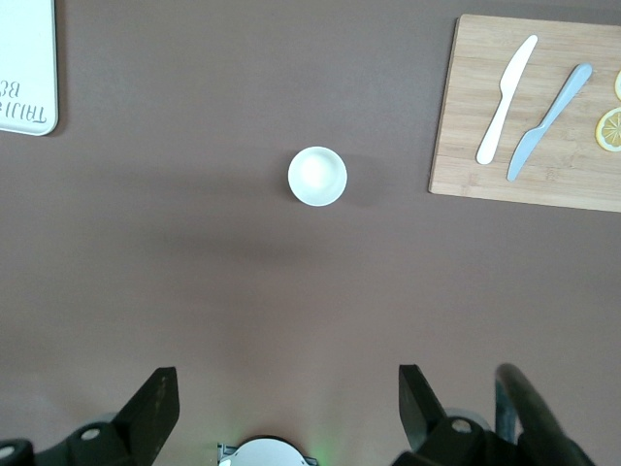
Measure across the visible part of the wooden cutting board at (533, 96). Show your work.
Real size: about 24.1 cm
Edges: (525, 202), (539, 20)
Size in pixels = sqrt((539 - 525)^2 + (202 - 20)^2) = 183 px
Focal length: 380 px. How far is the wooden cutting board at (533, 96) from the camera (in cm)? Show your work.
Depth = focal length * real size / size in pixels = 380 * 24.1 / 183 = 50.0 cm
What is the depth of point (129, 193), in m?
0.58
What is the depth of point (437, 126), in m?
0.54
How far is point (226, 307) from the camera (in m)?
0.62
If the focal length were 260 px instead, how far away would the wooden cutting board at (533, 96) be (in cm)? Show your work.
Depth = focal length * real size / size in pixels = 260 * 24.1 / 183 = 34.2 cm
